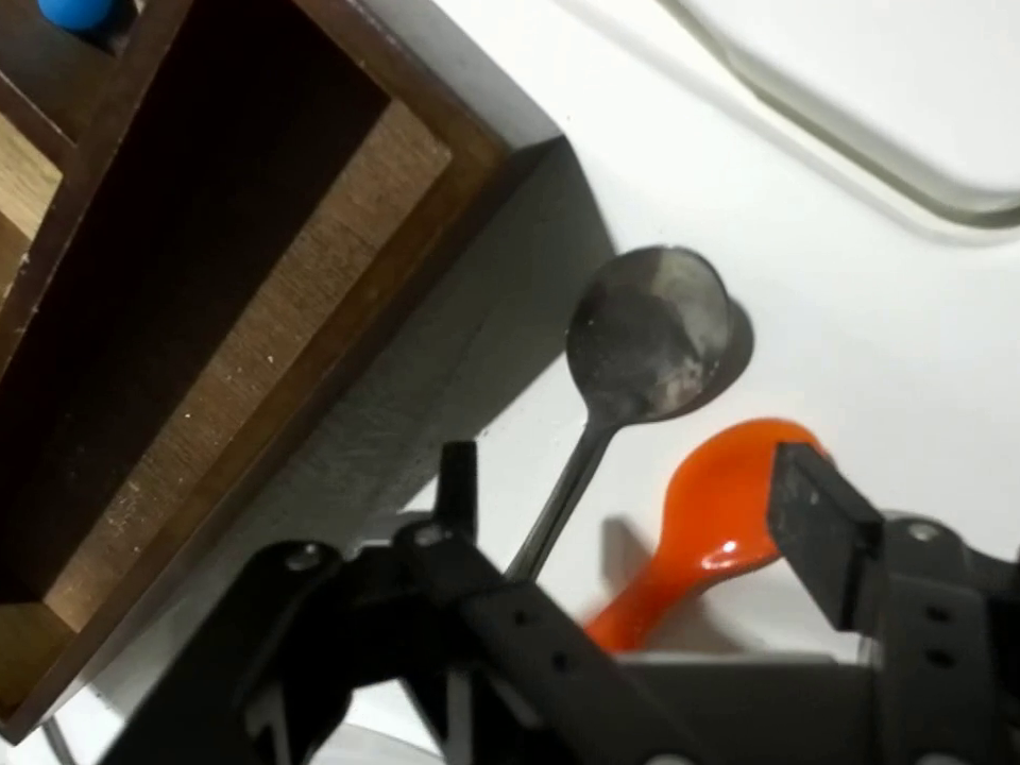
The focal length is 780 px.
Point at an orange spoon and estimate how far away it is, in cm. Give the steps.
Pixel: (726, 499)
Endpoints: (661, 513), (759, 569)
Span in pixels = √((759 - 661)² + (569 - 513)²) = 113 px
Real span ≈ 2.9 cm
Distance from the camera = focal length × real span / span in pixels = 780 × 2.9 / 113 = 20.0 cm
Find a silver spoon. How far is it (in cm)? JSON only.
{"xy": [646, 335], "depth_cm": 20.1}
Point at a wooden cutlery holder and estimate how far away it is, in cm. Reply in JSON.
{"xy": [290, 309], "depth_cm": 23.0}
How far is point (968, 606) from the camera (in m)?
0.097
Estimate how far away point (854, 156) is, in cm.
17.8
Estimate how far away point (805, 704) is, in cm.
8.9
